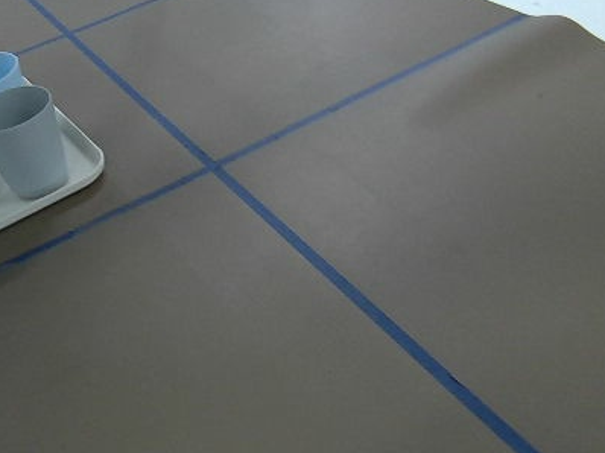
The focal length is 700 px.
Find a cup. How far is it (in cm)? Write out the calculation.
Pixel: (17, 123)
Opposite edges: (1, 93), (50, 190)
Span in the image = √((50 − 1)² + (190 − 93)²) = 109 px
Physical span ≈ 10.0 cm
Distance = focal length × physical span / span in the image = 700 × 10.0 / 109 = 64.2 cm
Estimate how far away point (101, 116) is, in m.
0.760
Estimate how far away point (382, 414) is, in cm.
42.7
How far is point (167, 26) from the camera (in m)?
0.900
